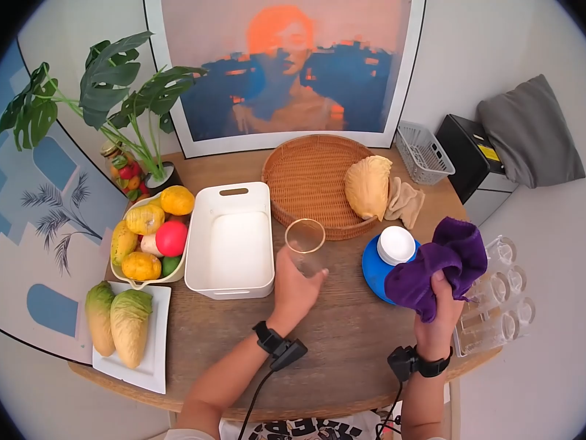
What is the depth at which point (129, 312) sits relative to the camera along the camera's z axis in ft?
1.054

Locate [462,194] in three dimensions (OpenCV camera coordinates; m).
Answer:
(0.546, -0.089, 0.577)

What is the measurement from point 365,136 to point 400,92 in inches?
7.68

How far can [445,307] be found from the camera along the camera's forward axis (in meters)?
0.207

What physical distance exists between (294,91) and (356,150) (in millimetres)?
257

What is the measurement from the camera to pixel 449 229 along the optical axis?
21.3cm

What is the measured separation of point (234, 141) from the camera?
2.229ft

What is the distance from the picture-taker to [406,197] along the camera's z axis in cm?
54.1

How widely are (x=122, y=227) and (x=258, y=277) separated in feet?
1.101

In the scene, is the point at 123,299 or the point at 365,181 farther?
the point at 365,181

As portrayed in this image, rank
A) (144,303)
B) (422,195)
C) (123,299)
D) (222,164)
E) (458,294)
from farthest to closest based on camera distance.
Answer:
1. (222,164)
2. (422,195)
3. (144,303)
4. (123,299)
5. (458,294)

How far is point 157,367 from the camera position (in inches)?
12.98

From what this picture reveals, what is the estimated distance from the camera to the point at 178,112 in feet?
1.779

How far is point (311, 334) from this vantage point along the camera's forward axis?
1.329 ft

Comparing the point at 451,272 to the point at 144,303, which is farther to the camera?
the point at 144,303

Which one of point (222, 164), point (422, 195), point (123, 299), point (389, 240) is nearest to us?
point (123, 299)

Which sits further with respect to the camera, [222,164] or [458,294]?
[222,164]

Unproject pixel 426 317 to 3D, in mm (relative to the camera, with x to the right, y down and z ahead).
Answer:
(160, 116, 219)

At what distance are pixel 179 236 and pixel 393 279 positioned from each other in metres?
0.390

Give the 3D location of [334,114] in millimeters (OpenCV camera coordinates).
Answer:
(117, -309, 600)

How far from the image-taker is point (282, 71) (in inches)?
19.33

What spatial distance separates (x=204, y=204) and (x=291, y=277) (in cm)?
26.7

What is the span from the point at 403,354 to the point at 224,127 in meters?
0.696
